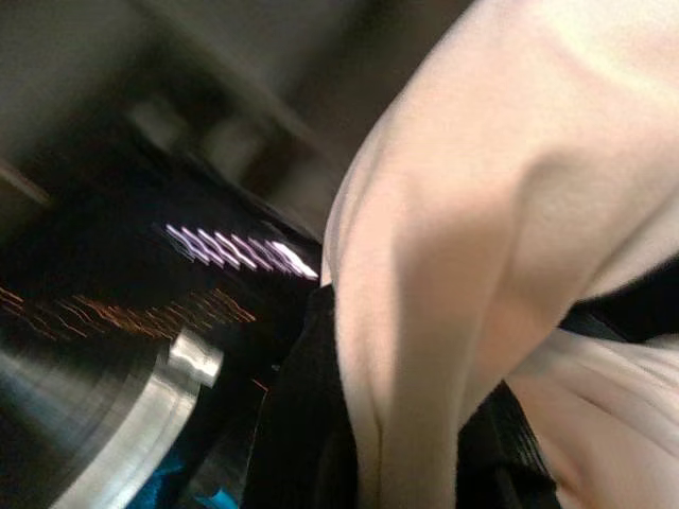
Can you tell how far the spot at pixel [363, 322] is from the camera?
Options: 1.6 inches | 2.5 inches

2.5 inches

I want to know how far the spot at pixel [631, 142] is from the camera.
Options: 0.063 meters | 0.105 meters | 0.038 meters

0.063 meters

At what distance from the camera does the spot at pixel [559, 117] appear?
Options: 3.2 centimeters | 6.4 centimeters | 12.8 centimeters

6.4 centimeters

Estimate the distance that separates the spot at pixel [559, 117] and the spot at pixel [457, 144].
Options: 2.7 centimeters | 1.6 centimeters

1.6 centimeters

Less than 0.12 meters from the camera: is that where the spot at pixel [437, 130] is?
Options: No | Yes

Yes

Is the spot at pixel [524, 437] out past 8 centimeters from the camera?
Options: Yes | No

No

